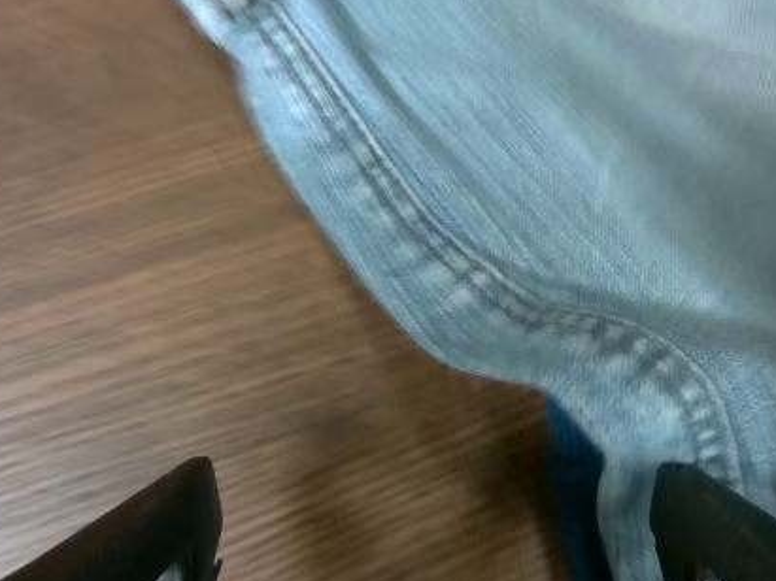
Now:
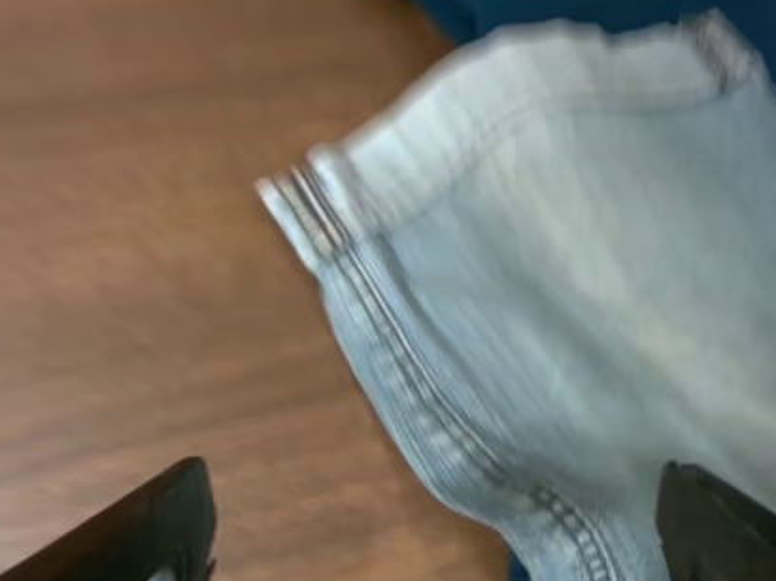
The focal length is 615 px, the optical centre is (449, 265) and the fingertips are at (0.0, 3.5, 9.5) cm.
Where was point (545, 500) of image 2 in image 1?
[615, 338]
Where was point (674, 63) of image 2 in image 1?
out of view
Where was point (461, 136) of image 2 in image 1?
out of view
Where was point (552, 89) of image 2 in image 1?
out of view
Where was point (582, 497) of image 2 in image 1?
[673, 331]
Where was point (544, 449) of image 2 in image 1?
[590, 282]
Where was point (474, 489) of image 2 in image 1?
[496, 338]
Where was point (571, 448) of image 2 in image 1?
[627, 276]
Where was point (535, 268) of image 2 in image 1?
[563, 17]
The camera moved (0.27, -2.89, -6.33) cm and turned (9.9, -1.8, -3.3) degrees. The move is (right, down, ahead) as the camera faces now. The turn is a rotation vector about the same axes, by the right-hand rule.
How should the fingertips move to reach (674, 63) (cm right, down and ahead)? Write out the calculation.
Same point in image 1: out of view, so can't triangulate
Estimated depth ≈ 22.9 cm
Right of the camera = (x - centre x) × depth / focal length = (674 - 449) × 22.9 / 615 = 8.4 cm
Down from the camera = (y - centre y) × depth / focal length = (63 - 265) × 22.9 / 615 = -7.5 cm
From the fingertips = (right, down, depth) - fingertips = (8.4, -7.5, 22.9) - (0.0, 3.5, 9.5) = (8.4, -11.0, 13.4) cm
If I closed now, would that point be between the fingertips? no
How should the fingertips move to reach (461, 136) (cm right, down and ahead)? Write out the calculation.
Same point in image 1: out of view, so can't triangulate
Estimated depth ≈ 20.9 cm
Right of the camera = (x - centre x) × depth / focal length = (461 - 449) × 20.9 / 615 = 0.4 cm
Down from the camera = (y - centre y) × depth / focal length = (136 - 265) × 20.9 / 615 = -4.4 cm
From the fingertips = (right, down, depth) - fingertips = (0.4, -4.4, 20.9) - (0.0, 3.5, 9.5) = (0.4, -7.9, 11.4) cm
If I closed now, would that point be between the fingertips? no
